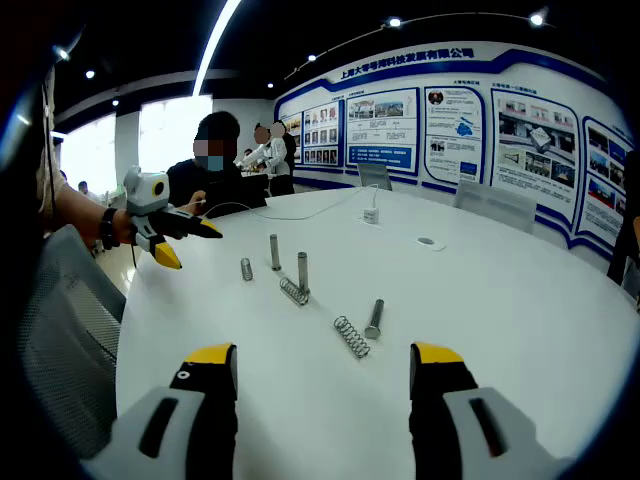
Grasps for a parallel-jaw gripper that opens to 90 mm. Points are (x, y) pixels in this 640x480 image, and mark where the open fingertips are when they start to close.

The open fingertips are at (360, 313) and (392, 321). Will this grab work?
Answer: Yes

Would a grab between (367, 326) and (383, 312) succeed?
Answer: No

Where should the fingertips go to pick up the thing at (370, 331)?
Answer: [[361, 315], [390, 322]]

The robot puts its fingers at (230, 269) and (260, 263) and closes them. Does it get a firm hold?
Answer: Yes

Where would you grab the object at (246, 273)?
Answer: [[235, 273], [257, 269]]

